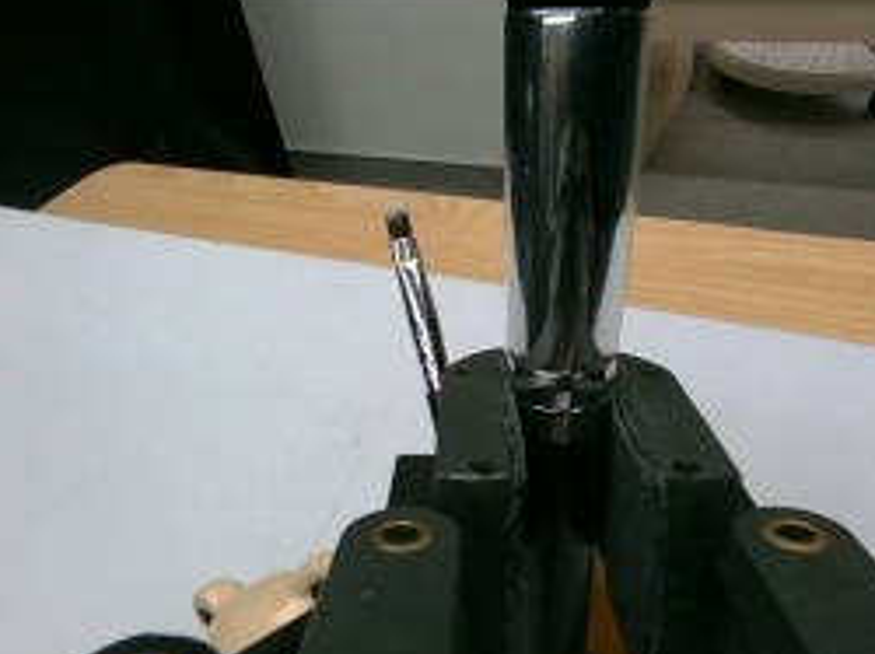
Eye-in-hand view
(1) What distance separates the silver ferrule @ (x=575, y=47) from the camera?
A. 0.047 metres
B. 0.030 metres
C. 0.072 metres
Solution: C
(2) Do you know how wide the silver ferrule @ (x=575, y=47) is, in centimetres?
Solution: 1.3 centimetres.
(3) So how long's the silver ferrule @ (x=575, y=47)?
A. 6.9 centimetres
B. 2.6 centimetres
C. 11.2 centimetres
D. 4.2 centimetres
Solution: D
